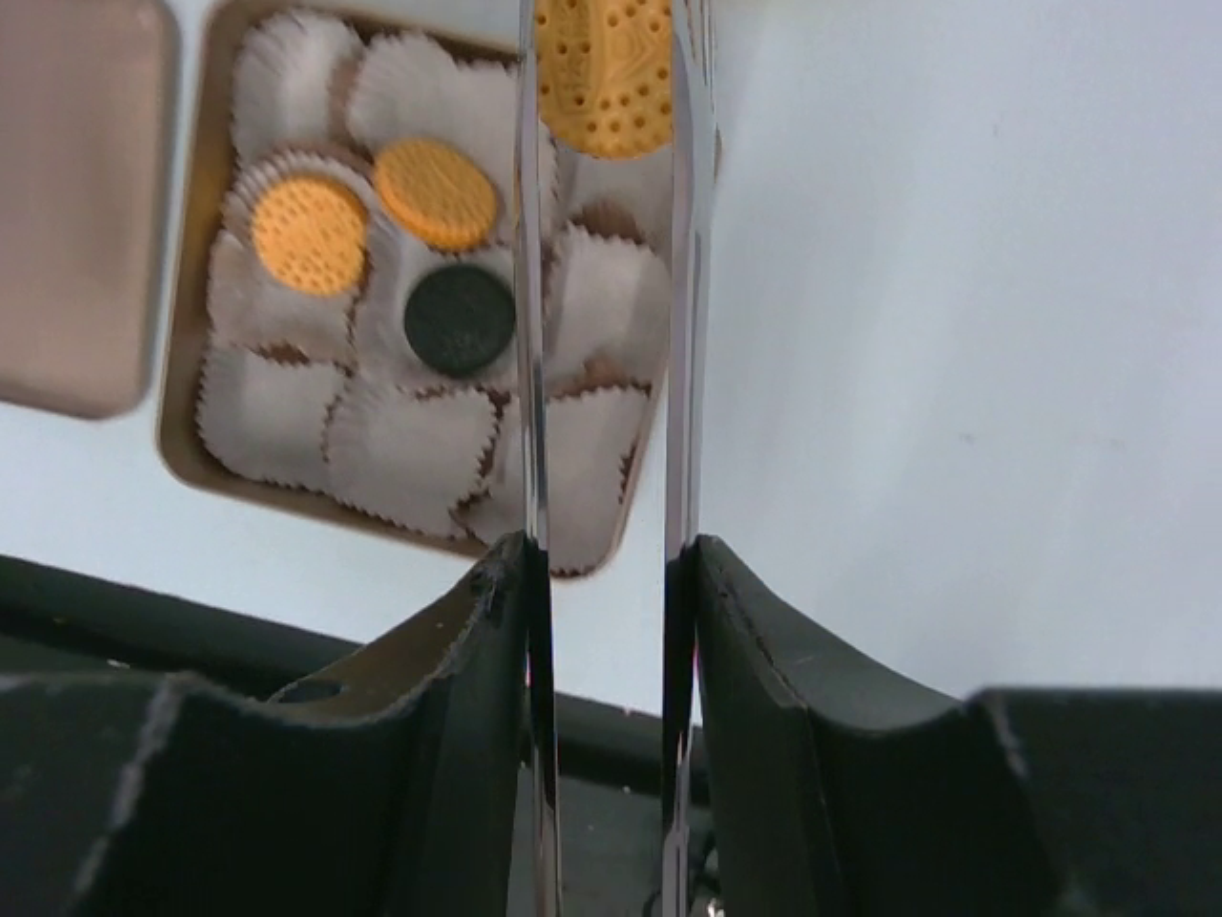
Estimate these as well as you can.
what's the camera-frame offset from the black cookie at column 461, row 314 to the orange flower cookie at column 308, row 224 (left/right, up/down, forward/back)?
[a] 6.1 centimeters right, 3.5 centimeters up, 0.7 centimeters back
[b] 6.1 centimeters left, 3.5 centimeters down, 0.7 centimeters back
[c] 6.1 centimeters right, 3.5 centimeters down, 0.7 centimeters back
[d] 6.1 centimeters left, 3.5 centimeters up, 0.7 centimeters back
d
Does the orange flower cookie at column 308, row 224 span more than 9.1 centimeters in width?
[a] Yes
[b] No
b
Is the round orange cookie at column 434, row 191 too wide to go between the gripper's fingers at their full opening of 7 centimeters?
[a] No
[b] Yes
a
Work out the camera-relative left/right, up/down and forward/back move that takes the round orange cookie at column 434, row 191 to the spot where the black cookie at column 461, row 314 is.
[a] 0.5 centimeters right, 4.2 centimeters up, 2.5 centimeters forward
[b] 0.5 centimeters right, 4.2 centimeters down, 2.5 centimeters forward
b
